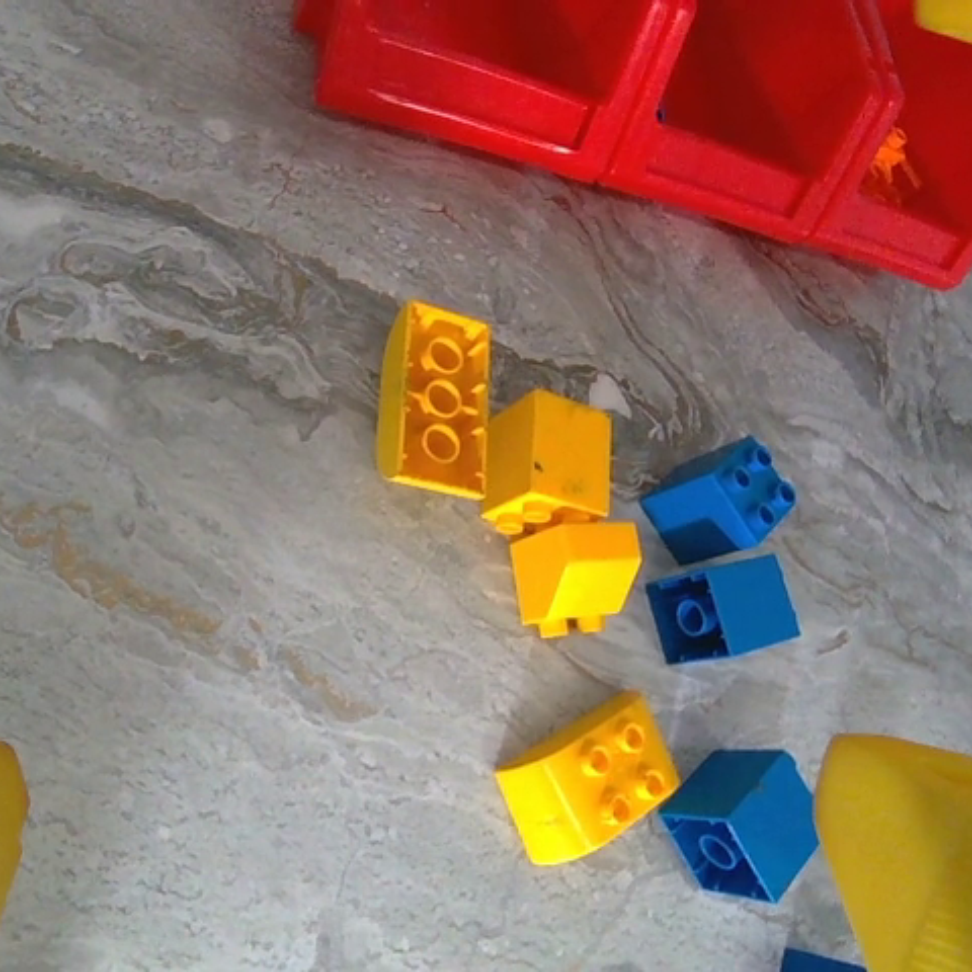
(1) To tow the yellow brick @ 549,444 over to the blue lego @ 740,821, which way should the robot drag it, left or right?
Solution: right
(2) Ranked by vertical place in the image, with rank 1 nearest the top edge, which of the blue brick @ 730,608 or the yellow brick @ 549,444 has the higher-numbered rank?
Solution: the blue brick
(3) If this photo were mirrored horizontally, on which side of the blue brick @ 730,608 would the gripper appear, right or left?
Solution: right
(4) In image pixels, stepping by dx = x of the yellow brick @ 549,444 minus x of the blue lego @ 740,821 moves you which way, right or left?
Solution: left
(5) If the blue brick @ 730,608 were shoved to the left across the picture, would it head toward the edge or the middle?
Solution: the middle
